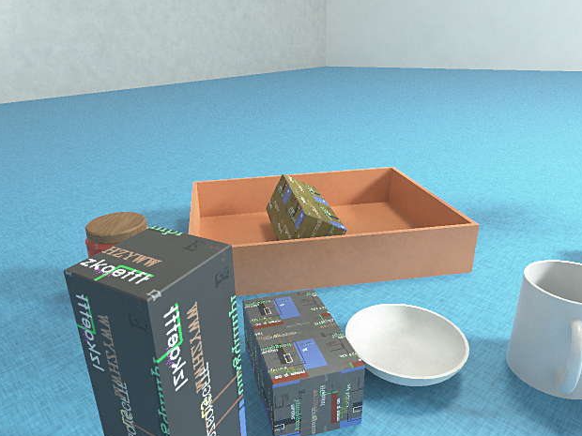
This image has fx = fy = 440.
Between the box located at (x=165, y=364) and the bowl located at (x=407, y=344), the object deeper in the scene is the bowl.
Measured from the camera, the farther of the spot at pixel (x=258, y=319) and the spot at pixel (x=194, y=127) is the spot at pixel (x=194, y=127).
The camera sees the spot at pixel (x=225, y=247) at a depth of 0.261 metres.
The Euclidean distance from the box located at (x=165, y=364) to the spot at pixel (x=370, y=222) measures 0.626 metres.
The bowl located at (x=407, y=344) and the spot at pixel (x=258, y=319) sit about 0.177 metres from each other.
The distance from the camera to the spot at pixel (x=305, y=98) is 2.432 metres.
